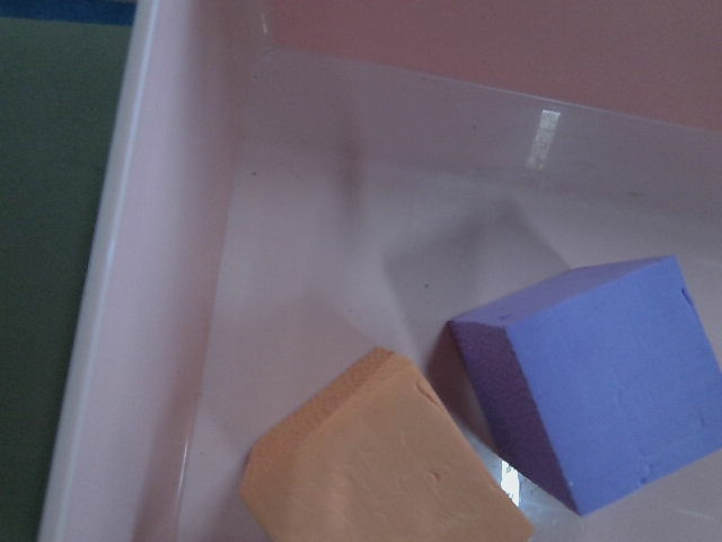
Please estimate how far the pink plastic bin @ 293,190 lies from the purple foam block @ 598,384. 12.7 cm
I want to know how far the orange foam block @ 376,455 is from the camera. 14.5 cm
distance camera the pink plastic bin 20.5 cm
